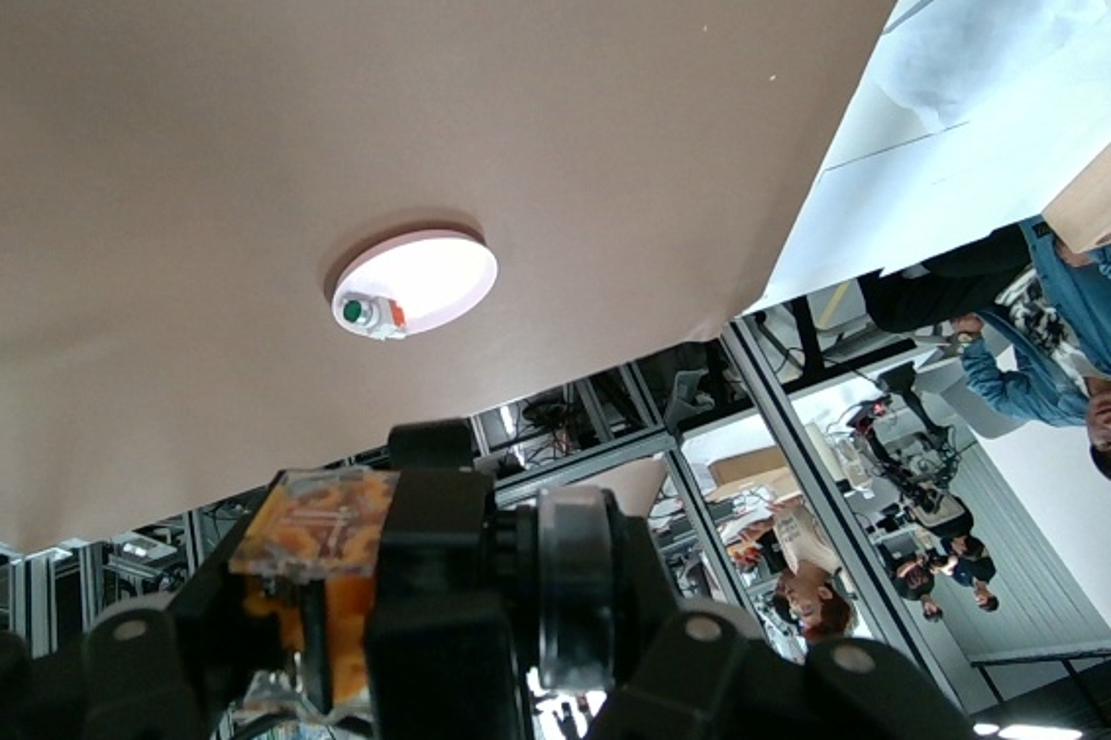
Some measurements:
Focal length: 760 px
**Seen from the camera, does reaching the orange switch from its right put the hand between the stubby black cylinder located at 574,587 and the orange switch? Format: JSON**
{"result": "yes"}

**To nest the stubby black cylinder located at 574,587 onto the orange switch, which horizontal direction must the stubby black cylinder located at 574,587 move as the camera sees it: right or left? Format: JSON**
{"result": "left"}

